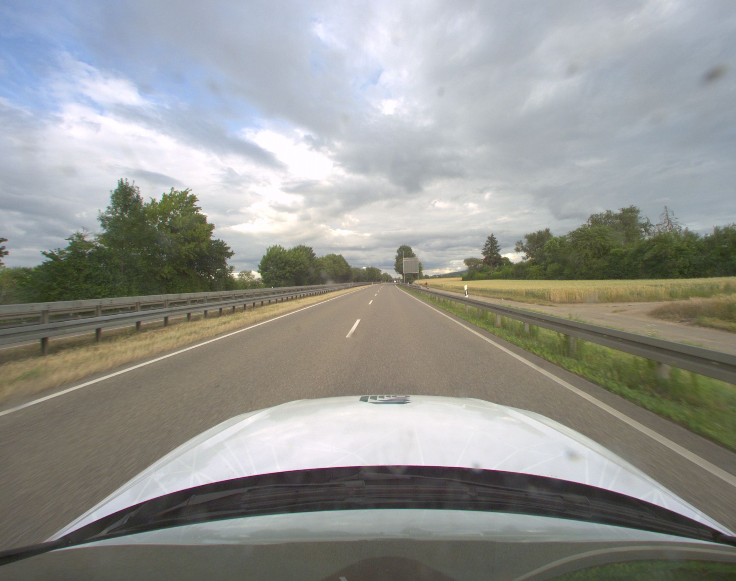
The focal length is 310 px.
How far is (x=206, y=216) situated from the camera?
103 feet

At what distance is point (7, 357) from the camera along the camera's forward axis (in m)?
7.51

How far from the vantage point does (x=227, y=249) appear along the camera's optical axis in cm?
3520

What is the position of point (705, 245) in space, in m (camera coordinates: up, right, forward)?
(5.07, 38.83, 33.72)

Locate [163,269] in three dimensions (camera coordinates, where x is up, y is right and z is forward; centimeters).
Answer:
(185, -1816, 2828)

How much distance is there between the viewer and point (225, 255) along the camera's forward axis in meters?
36.3

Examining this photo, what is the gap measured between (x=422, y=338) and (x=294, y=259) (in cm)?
5888

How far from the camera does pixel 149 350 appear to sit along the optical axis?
704 cm

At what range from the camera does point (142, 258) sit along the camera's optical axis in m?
27.9

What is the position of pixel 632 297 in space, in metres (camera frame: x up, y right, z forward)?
(-0.44, 18.54, 20.86)

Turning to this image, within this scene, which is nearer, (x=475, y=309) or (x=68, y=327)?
(x=68, y=327)

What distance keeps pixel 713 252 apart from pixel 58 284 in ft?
197

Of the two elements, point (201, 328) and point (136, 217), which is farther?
point (136, 217)

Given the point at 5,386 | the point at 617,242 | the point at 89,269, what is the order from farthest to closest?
the point at 617,242, the point at 89,269, the point at 5,386

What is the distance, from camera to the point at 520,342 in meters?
6.98

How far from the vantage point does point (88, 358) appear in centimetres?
652

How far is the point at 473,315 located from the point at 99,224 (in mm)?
26443

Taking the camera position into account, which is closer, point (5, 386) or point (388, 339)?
point (5, 386)

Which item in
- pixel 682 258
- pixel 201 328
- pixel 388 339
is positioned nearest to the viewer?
pixel 388 339

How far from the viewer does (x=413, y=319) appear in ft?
38.5

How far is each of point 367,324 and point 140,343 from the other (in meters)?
6.23

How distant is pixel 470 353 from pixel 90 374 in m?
6.79

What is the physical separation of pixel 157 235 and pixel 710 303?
3598cm
